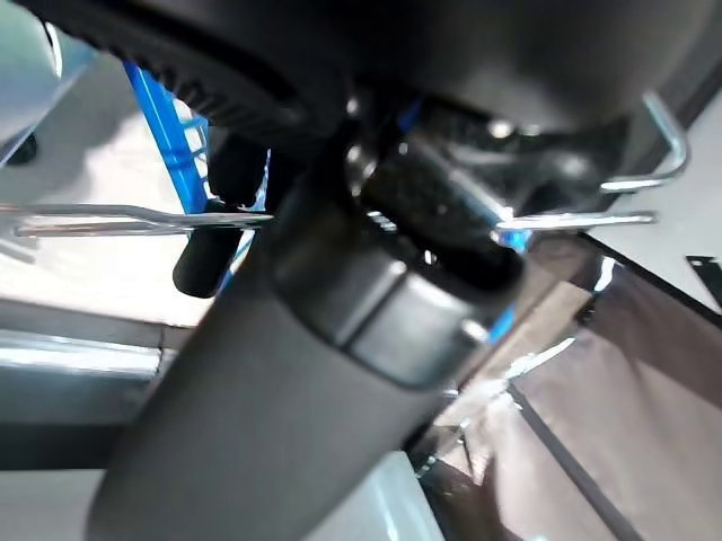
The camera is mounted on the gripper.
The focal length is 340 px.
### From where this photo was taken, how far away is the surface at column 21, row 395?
54.5 cm

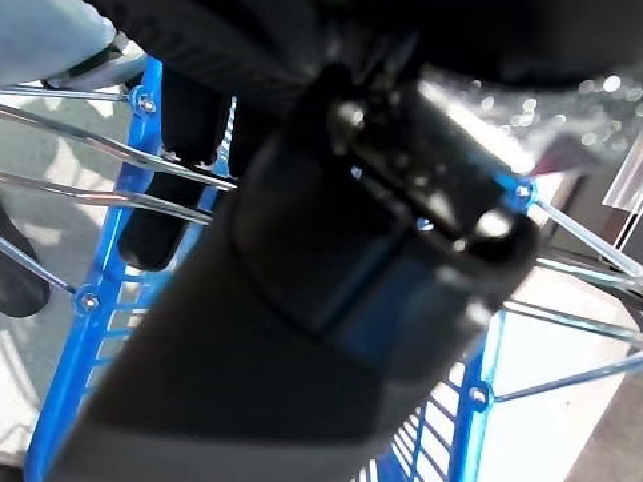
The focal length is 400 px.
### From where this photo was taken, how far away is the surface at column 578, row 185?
64.2 cm

